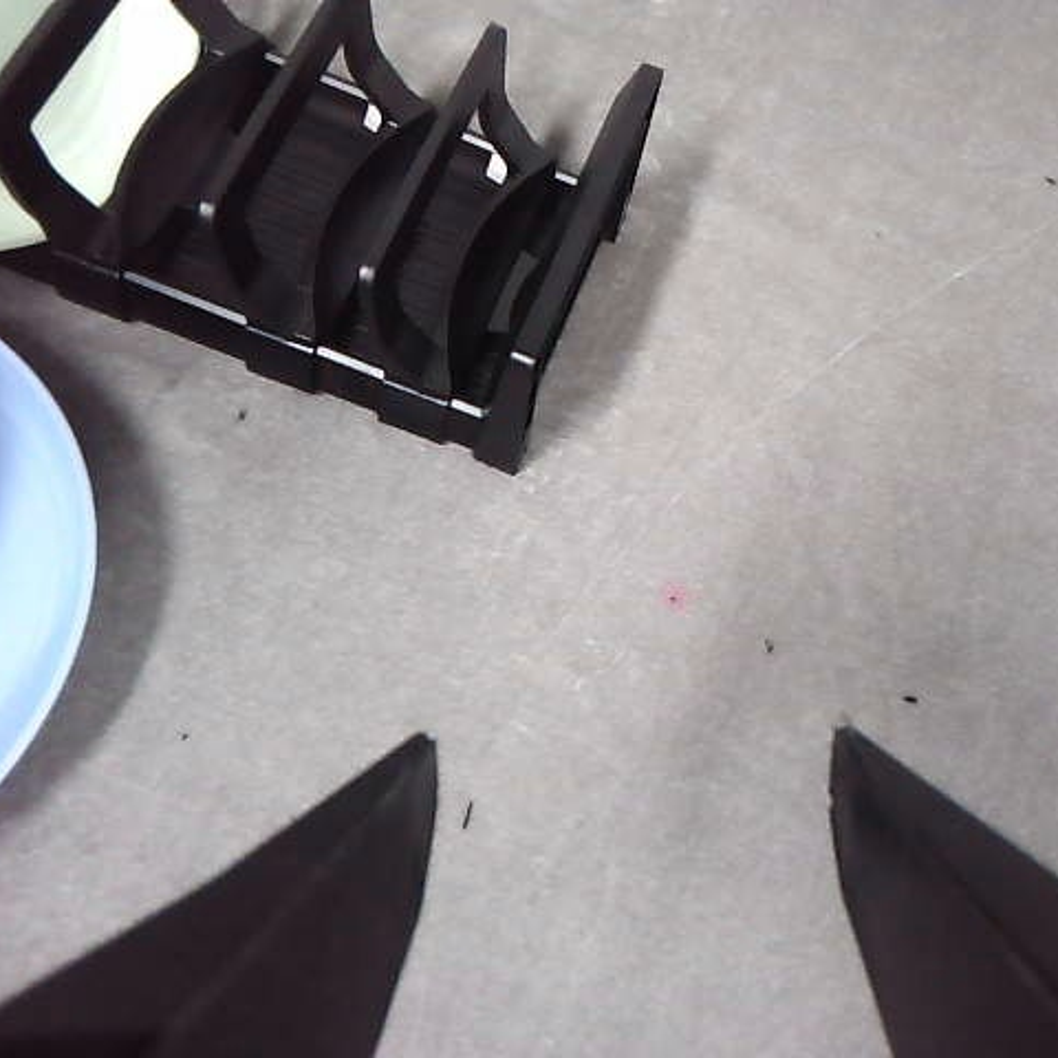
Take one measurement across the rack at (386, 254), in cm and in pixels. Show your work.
True size ≈ 16.9 cm
Edges: (19, 48), (585, 271)
Size in the image = √((585 - 19)² + (271 - 48)²) = 608 px
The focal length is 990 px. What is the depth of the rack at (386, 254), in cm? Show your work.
Distance = focal length × true size / size in the image = 990 × 16.9 / 608 = 27.5 cm
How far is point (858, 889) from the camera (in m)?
0.108
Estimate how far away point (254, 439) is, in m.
0.337
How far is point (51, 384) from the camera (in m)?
0.331
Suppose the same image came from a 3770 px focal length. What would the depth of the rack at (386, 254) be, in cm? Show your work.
Distance = focal length × true size / size in the image = 3770 × 16.9 / 608 = 104.8 cm
